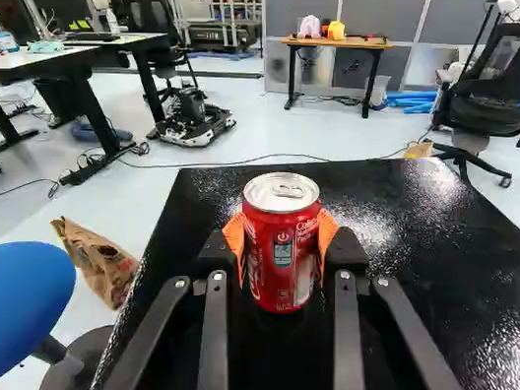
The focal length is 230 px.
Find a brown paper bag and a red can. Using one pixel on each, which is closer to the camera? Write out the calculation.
Brown paper bag: at (108, 268), depth ≈ 85.3 cm
Red can: at (282, 201), depth ≈ 16.0 cm
Depths: 16.0 < 85.3
Answer: red can
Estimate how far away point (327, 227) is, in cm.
16.7
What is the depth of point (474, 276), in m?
0.247
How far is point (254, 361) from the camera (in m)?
0.187
